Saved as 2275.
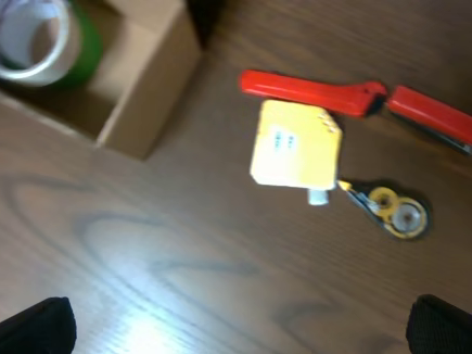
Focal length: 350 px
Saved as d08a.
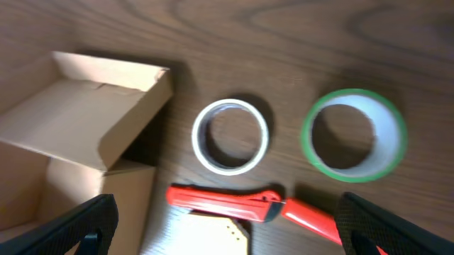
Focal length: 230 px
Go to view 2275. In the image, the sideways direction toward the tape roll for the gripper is left.
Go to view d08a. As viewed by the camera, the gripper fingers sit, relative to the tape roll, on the left.
